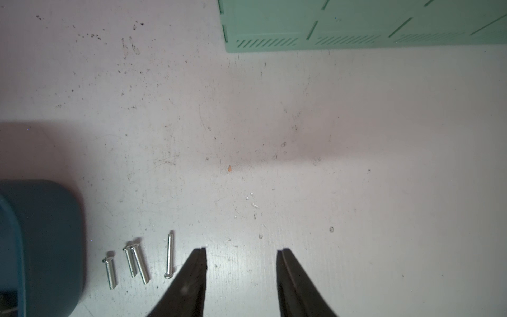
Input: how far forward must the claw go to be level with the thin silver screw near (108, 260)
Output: 6.2 cm or so.
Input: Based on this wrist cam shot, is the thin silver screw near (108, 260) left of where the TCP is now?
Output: yes
